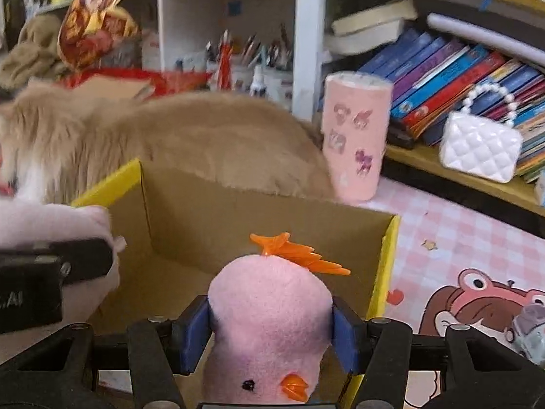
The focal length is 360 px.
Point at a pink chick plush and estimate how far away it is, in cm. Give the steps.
Position in the image: (271, 308)
Endpoints: (210, 307), (330, 340)
Apparent span = sqrt((330 - 210)**2 + (340 - 307)**2) = 124 px
Physical span ~ 4.2 cm
Distance from the camera = focal length * physical span / apparent span = 360 * 4.2 / 124 = 12.2 cm
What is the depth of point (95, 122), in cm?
43.5
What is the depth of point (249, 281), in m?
0.121
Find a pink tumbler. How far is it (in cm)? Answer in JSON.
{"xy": [357, 101], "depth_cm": 40.9}
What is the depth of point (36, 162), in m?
0.412
